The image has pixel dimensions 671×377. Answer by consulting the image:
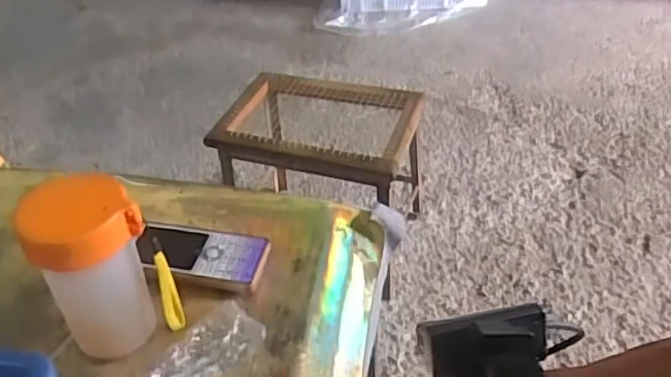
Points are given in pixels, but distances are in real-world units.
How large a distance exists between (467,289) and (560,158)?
1.633ft

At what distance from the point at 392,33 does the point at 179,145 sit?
89.4 cm

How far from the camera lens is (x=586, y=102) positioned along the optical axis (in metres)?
1.692

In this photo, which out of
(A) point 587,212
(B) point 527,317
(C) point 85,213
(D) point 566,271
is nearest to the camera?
(B) point 527,317

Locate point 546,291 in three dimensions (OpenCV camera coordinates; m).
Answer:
(0.393, 0.191, 1.191)

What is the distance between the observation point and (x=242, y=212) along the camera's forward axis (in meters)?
0.600

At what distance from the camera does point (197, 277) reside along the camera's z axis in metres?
0.520

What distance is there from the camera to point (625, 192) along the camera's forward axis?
140.4 cm

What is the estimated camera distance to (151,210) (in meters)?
0.602

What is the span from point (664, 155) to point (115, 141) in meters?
1.336

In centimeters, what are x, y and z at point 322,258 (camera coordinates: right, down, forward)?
(-1.1, 6.0, 54.7)

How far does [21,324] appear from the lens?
1.674 feet

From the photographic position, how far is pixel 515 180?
57.73 inches

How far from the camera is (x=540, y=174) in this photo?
148.7cm

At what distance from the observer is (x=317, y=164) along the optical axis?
1.075 m

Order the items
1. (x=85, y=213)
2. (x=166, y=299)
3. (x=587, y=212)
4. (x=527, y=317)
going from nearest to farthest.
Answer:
(x=527, y=317)
(x=85, y=213)
(x=166, y=299)
(x=587, y=212)

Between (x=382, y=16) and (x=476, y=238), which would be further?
(x=382, y=16)

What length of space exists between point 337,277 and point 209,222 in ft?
0.455

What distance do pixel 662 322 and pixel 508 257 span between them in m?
0.294

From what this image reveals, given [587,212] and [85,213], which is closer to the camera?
[85,213]

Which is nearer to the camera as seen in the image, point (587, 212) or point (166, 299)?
point (166, 299)

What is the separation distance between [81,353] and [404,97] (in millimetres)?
826

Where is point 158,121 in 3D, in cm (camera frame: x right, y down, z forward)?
(-46.3, -17.5, 167.6)
